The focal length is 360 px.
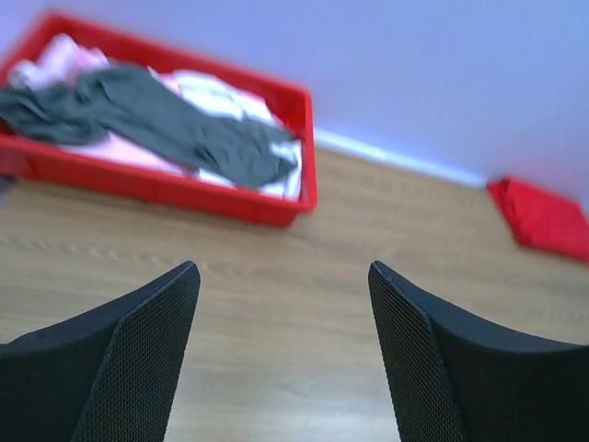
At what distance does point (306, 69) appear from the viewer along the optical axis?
64.2 cm

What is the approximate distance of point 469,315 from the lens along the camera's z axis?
0.296 ft

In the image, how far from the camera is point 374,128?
0.737 metres

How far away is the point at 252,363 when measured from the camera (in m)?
0.428

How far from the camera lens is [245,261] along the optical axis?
50.4cm

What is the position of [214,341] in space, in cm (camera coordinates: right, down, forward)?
(-9.8, 13.8, 42.8)

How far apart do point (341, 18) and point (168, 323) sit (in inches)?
23.29

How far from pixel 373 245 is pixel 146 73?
1.499 ft

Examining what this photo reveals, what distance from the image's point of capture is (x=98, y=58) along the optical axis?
0.555 metres

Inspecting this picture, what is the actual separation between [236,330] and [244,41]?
467 mm

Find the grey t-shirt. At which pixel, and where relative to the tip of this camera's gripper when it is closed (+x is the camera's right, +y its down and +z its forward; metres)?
[156, 115], offset (-0.197, -0.178, 0.371)

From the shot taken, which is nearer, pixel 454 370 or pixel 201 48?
pixel 454 370

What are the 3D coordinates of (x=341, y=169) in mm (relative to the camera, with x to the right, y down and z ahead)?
(86, -106, 692)

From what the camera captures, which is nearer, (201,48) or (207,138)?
(207,138)

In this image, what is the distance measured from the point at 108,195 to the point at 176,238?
0.112 metres

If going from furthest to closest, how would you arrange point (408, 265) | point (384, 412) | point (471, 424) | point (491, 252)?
point (491, 252)
point (408, 265)
point (384, 412)
point (471, 424)

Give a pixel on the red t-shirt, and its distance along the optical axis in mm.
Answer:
(543, 217), 780 mm

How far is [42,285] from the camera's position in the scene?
1.312 feet

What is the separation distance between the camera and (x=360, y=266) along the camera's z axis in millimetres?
569
